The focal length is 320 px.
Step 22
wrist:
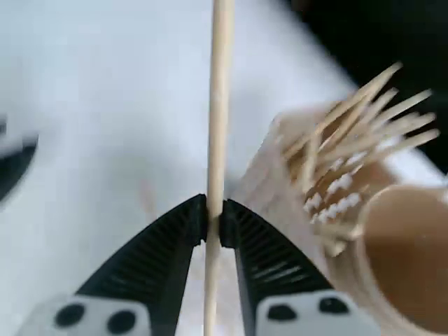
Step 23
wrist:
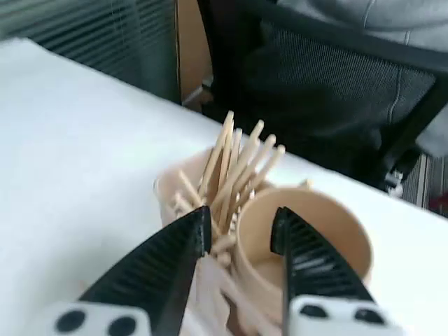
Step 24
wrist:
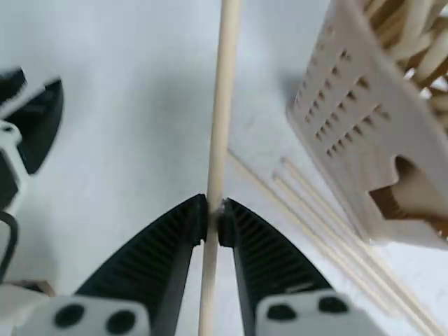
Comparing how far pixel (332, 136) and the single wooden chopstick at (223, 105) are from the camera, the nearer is the single wooden chopstick at (223, 105).
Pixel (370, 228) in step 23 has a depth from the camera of 0.402 metres.
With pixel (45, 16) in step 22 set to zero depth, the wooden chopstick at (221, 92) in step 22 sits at -0.283 metres.
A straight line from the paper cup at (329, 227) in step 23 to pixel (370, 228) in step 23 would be 0.228 metres long.
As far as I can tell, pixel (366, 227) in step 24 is 0.253 metres from the camera.
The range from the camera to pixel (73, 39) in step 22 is 0.396 metres.
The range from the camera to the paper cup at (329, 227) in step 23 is 0.211 metres.
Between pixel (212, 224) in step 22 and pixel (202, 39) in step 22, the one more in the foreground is pixel (212, 224) in step 22.
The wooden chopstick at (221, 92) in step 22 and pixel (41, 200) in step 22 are 0.267 metres apart.
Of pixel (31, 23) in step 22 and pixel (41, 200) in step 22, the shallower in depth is pixel (41, 200) in step 22.
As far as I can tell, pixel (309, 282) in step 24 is 0.087 metres from the camera.
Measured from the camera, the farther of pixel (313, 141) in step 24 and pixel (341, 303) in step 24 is pixel (313, 141) in step 24.
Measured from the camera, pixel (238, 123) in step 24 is 0.296 metres away.
